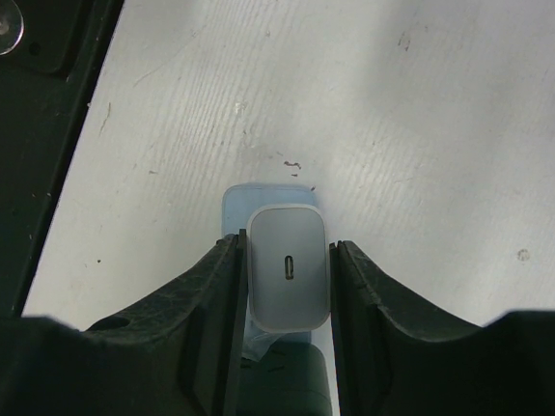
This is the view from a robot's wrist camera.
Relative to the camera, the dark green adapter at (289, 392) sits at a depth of 160 millimetres.
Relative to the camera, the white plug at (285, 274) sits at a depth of 141 millimetres.
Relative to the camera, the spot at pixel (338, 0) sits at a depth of 203 millimetres.
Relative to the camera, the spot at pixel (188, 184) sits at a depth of 220 millimetres.
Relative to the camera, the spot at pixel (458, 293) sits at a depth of 219 millimetres.
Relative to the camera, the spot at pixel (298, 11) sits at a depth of 205 millimetres.
